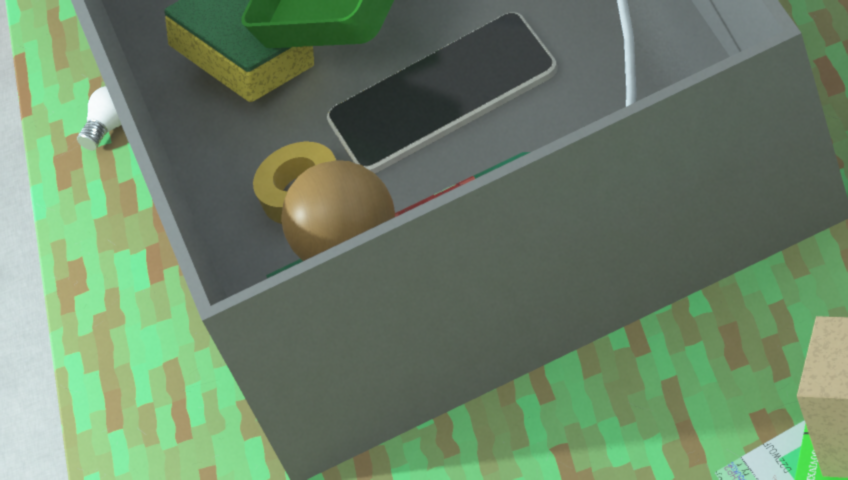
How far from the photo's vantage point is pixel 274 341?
5.641ft

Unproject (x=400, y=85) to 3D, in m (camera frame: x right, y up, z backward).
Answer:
(-0.017, 0.110, -2.010)

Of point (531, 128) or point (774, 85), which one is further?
point (531, 128)

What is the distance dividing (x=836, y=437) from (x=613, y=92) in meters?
0.420

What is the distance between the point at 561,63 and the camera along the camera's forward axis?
1988 mm

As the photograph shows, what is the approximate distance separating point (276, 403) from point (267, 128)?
33.4 cm

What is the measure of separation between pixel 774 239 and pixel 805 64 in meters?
0.141

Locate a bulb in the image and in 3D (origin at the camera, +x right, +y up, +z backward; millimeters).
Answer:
(98,119), at (-238, 88, -2063)

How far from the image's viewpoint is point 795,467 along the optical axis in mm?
1683

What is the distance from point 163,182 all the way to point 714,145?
361mm

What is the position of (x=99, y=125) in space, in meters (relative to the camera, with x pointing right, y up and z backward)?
(-0.238, 0.084, -2.063)

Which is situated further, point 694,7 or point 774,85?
point 694,7

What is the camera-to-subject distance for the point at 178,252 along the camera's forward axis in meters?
1.733

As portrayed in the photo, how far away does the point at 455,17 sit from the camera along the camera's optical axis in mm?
2052

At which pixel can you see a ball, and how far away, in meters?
(333,206), 1.756 meters

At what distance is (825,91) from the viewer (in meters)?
1.898

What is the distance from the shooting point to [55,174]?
6.802 ft

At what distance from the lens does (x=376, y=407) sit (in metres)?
1.787

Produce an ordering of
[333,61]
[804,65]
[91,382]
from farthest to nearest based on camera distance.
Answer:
[333,61], [91,382], [804,65]
